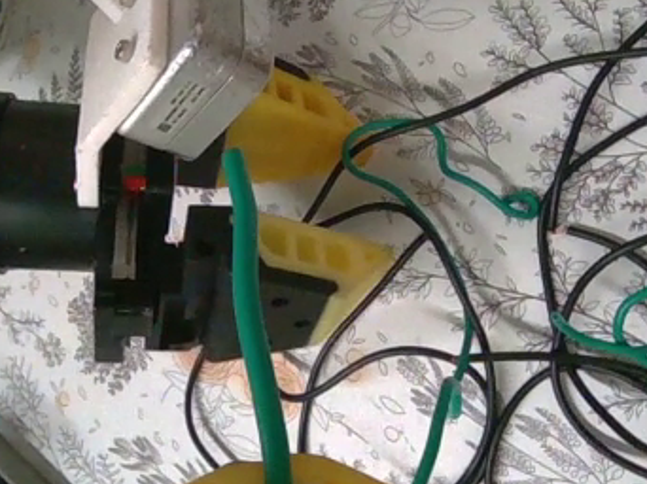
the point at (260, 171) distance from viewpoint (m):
0.285
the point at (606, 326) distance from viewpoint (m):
0.261
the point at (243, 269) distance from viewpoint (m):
0.091
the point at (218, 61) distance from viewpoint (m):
0.169
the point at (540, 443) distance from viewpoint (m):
0.271
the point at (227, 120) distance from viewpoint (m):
0.192
